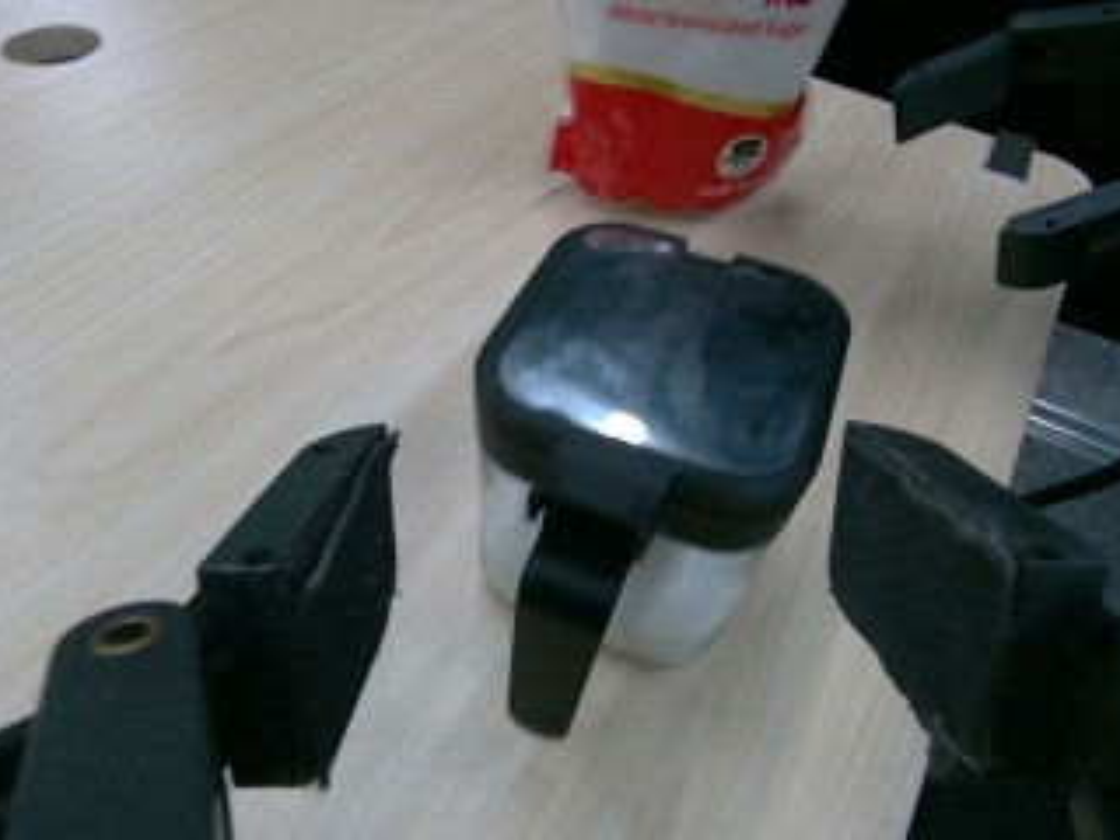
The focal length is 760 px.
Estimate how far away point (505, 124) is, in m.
0.387
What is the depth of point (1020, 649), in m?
0.068
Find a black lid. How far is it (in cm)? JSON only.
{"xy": [666, 351], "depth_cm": 16.3}
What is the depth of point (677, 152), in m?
0.311
